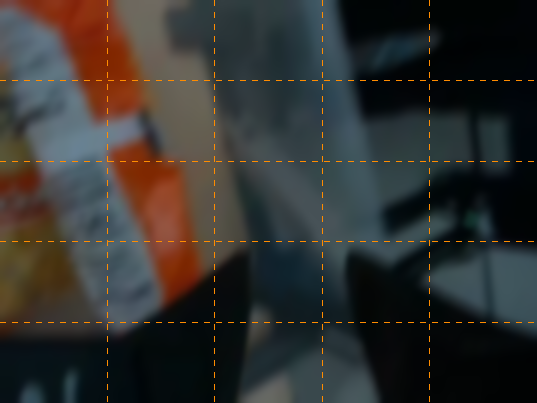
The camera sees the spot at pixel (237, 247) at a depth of 268 mm.
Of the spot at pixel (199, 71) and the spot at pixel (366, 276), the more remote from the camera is the spot at pixel (199, 71).
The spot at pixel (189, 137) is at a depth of 245 mm.
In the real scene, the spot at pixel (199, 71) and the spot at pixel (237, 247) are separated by 126 mm, point to point.
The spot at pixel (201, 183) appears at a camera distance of 251 mm.
